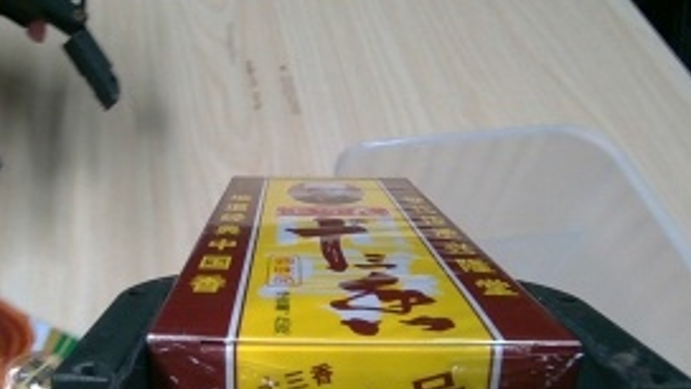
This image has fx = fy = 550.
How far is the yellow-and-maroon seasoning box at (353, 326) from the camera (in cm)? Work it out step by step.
Actual span ≈ 5.8 cm
Endpoints: (156, 326), (560, 326)
Apparent span = 560 − 156 = 404 px
Depth = focal length × actual span / apparent span = 550 × 5.8 / 404 = 7.9 cm
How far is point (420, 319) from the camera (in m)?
0.08
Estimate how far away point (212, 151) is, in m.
0.35
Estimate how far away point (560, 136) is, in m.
0.25
